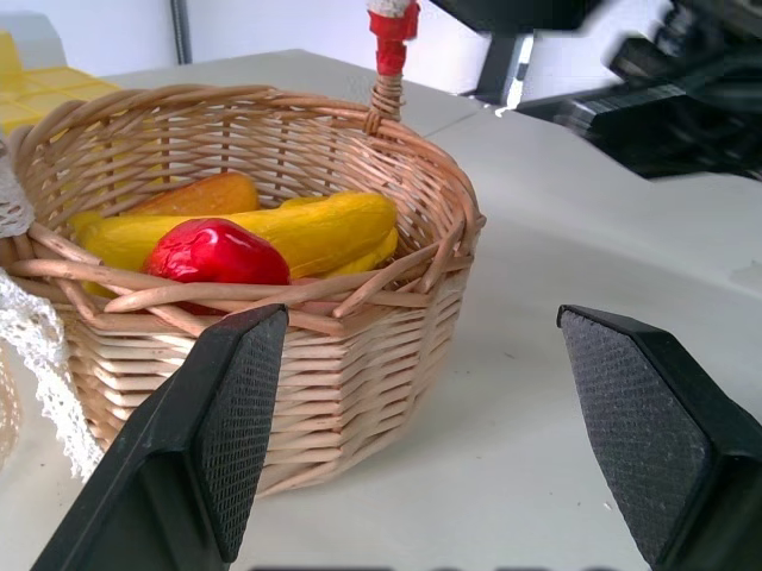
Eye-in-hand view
> Can you tell how far the banana is from the camera (metres)?
0.209 metres.
> Width of the red fruit please. I need it in metres.
0.018 metres.
> Length of the red fruit (longest side) (metres)?
0.036 metres.
> Could you estimate how far the red fruit is from the camera (metres)?
0.128 metres.
